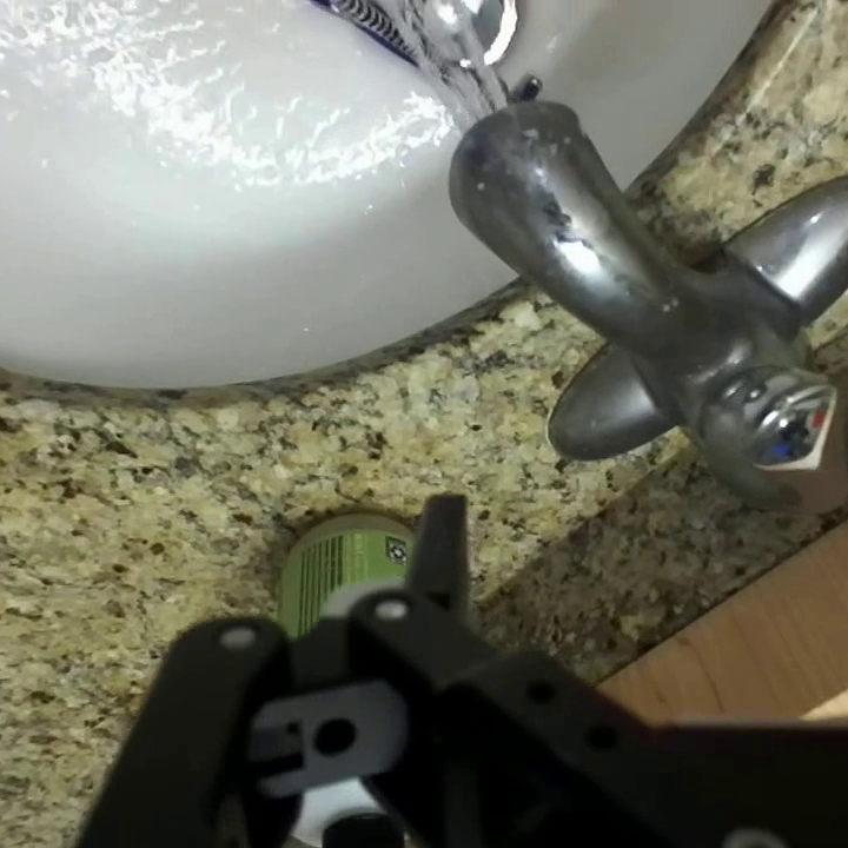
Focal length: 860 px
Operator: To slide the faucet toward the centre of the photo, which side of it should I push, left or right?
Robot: right
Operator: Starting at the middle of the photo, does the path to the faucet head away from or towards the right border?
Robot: towards
